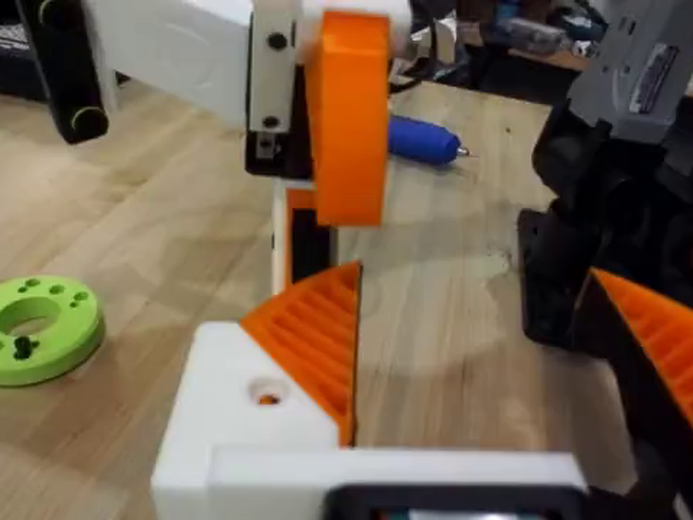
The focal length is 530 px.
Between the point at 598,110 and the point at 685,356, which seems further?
the point at 598,110

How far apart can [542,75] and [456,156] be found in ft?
4.89

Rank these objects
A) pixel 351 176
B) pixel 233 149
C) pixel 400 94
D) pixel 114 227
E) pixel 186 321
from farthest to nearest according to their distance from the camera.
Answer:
pixel 400 94
pixel 233 149
pixel 114 227
pixel 186 321
pixel 351 176

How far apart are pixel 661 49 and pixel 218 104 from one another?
0.964 feet

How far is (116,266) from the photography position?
42.5 centimetres

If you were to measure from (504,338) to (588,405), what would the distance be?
7.5 centimetres

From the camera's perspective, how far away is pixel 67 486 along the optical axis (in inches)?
10.97

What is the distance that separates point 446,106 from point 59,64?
65.1cm

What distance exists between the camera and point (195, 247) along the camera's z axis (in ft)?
1.50

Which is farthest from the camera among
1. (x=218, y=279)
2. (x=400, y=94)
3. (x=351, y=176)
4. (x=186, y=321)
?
(x=400, y=94)

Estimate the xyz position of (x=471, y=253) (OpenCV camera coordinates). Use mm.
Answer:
(121, -6, 513)

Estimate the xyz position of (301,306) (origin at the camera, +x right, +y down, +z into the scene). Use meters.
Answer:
(-0.012, 0.013, 0.140)

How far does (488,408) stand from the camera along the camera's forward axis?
0.36m

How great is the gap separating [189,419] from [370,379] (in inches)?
10.92

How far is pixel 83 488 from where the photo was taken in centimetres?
27.9

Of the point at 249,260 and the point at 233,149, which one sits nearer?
the point at 249,260

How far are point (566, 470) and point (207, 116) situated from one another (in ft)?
2.19

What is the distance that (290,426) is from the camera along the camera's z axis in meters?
0.10

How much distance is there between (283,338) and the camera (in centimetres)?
12.5

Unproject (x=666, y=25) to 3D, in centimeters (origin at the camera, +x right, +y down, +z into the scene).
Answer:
(20.6, -15.1, 34.4)

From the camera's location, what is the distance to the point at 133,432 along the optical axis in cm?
30.9

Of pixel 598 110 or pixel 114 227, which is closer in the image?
pixel 598 110

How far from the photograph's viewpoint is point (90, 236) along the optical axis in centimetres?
45.2
